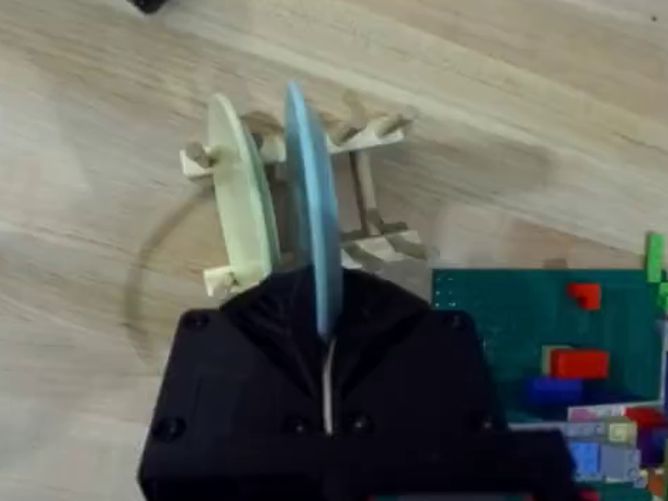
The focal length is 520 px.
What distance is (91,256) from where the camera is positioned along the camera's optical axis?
29.1 cm

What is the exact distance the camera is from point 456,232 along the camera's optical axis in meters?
0.33

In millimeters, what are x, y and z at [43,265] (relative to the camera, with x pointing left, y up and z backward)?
(164, -8, -288)

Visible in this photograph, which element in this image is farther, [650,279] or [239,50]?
[650,279]

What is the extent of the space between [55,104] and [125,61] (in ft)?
0.15

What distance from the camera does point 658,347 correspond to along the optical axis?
1.146 ft

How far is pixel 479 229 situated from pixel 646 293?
123 millimetres

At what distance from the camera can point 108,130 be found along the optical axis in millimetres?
288

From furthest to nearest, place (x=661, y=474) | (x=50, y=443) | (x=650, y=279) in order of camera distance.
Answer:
(x=650, y=279), (x=50, y=443), (x=661, y=474)

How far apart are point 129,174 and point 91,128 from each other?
0.03 metres

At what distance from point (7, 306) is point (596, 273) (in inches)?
14.10

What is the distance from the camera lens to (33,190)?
28.4 centimetres

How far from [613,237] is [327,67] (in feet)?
0.71

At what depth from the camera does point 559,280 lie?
0.34m

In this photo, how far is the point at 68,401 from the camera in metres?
0.29

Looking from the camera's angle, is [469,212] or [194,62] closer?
[194,62]

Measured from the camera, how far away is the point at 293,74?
11.89 inches

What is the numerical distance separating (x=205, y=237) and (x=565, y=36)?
25.7 centimetres

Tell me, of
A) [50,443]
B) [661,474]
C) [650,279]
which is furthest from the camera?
[650,279]

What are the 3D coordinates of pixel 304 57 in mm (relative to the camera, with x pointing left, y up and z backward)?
(17, 114, -302)

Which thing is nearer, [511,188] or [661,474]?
[661,474]

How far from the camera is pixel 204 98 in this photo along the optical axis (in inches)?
11.61

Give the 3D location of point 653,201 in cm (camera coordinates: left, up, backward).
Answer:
(-21.1, 3.2, -34.7)
